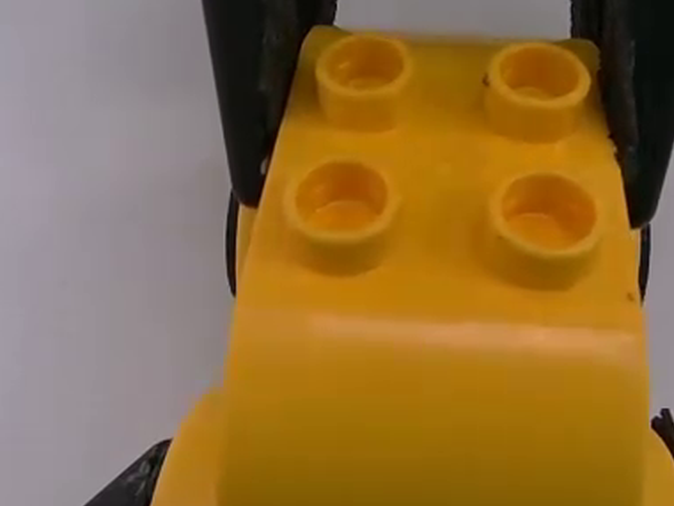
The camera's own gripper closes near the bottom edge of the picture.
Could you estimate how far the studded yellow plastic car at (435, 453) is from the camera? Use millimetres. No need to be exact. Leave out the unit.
56

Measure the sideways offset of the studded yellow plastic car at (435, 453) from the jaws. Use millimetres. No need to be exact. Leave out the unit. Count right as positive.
4

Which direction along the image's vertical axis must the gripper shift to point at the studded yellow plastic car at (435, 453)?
up

